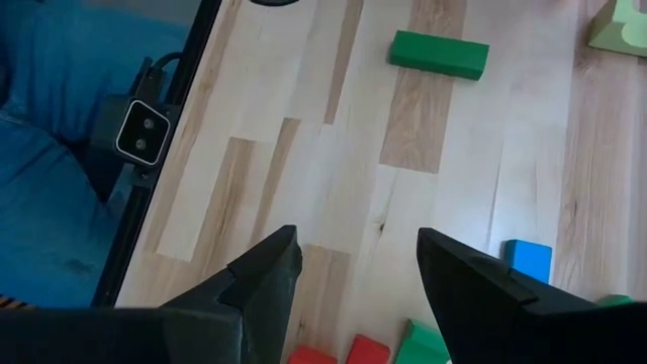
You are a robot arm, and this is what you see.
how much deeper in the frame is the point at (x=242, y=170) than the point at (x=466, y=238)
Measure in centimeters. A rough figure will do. Approximately 4 cm
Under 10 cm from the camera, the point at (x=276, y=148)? No
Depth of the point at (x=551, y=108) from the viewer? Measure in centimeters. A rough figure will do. Approximately 25 cm
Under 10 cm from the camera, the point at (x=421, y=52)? No
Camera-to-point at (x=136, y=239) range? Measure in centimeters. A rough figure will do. Approximately 28 cm
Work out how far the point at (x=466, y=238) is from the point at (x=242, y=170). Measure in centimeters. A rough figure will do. Approximately 18 cm
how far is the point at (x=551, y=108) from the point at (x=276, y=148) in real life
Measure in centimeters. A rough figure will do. Approximately 22 cm
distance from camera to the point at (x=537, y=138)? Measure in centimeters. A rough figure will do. Approximately 25 cm
